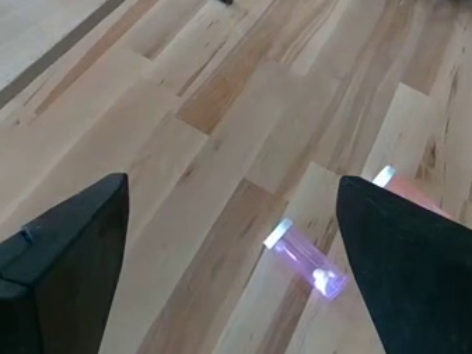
<question>Say whether I should move up or down, in my camera's view, to point at the white cap at (286, 224).
1. down 2. up</question>
<answer>1.</answer>
<question>So how far away from us is the white cap at (286, 224) in this picture?
1. 122 mm 2. 343 mm 3. 204 mm 4. 72 mm</question>
<answer>2.</answer>
<question>Which side would I find the white cap at (286, 224) on relative to my fingers, left or right?
1. left 2. right</question>
<answer>2.</answer>
